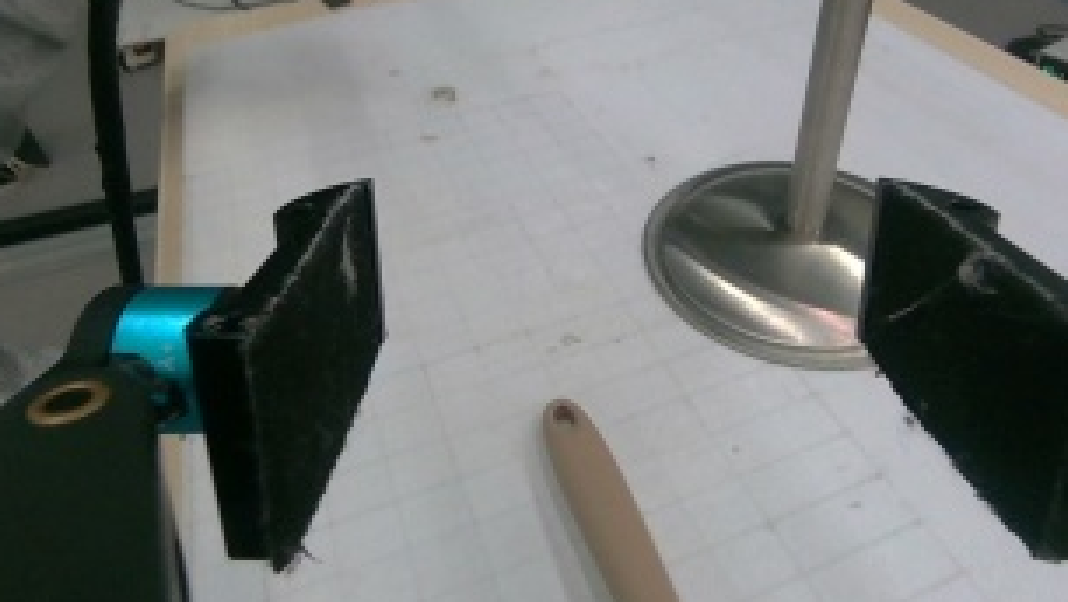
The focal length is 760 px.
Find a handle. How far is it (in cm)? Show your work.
Location: (597, 491)
Opposite edges: (583, 528), (634, 504)
Apparent span = sqrt((634 - 583)^2 + (528 - 504)^2) = 56 px
True span: about 1.9 cm
Distance = focal length * true span / apparent span = 760 * 1.9 / 56 = 25.8 cm
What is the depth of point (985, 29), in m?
1.963
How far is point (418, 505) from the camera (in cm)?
27.5
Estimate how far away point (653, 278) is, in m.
0.360
